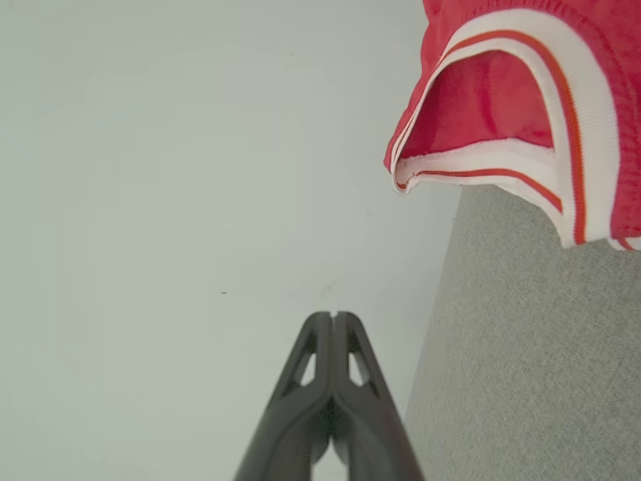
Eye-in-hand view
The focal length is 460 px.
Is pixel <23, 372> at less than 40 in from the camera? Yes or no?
yes
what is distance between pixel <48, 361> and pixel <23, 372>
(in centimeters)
around 3.2 cm
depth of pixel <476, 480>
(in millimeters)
around 296 mm
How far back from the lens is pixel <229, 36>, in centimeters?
around 45.8 cm
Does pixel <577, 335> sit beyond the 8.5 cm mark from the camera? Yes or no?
yes
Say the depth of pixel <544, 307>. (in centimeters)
around 24.2 cm
